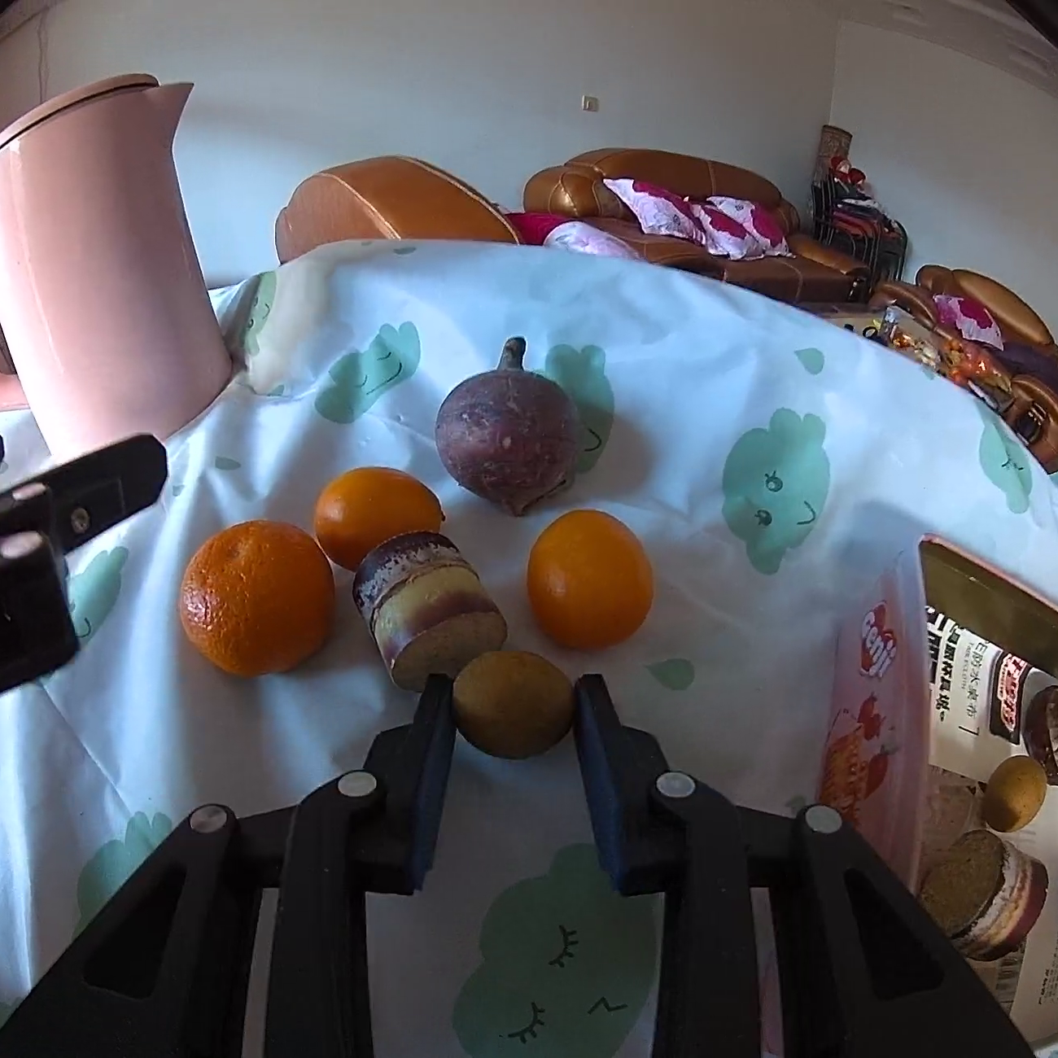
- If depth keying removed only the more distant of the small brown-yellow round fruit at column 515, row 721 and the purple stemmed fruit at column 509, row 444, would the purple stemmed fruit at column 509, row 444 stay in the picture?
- No
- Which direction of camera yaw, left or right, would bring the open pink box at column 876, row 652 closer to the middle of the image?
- Right
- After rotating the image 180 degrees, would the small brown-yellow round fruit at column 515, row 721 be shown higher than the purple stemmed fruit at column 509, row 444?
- Yes
